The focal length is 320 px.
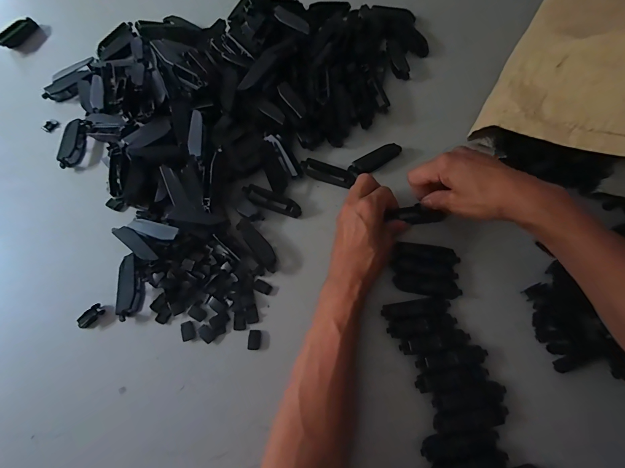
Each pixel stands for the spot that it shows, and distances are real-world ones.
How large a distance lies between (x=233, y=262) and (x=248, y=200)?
8.0 cm

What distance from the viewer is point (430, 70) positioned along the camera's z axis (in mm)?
484

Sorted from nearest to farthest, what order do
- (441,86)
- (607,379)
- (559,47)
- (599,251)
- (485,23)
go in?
(599,251)
(607,379)
(559,47)
(441,86)
(485,23)

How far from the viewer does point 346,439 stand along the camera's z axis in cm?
28.6

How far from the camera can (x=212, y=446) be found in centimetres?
31.7

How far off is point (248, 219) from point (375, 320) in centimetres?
18.9

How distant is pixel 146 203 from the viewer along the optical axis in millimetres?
385

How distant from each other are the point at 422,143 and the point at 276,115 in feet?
0.655

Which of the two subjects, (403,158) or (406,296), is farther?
(403,158)

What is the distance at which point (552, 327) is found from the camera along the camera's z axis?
13.46 inches

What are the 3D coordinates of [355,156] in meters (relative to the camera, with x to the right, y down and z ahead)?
(0.057, -0.103, 0.417)

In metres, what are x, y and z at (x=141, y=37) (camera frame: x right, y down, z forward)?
(-0.260, -0.300, 0.482)

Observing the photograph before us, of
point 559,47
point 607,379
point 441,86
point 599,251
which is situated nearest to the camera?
point 599,251

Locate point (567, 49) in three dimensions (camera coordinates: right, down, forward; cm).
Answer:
(31.2, -22.6, 38.6)

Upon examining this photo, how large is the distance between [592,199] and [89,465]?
66.2 centimetres

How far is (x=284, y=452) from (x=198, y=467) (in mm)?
117

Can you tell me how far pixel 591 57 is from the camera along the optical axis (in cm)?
36.5

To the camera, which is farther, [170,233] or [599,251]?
[170,233]

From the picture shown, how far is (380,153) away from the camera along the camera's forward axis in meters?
0.414

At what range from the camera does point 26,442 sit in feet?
1.031

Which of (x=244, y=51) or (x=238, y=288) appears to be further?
(x=244, y=51)

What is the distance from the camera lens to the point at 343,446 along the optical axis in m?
0.282

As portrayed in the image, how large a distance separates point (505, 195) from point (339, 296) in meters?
0.176
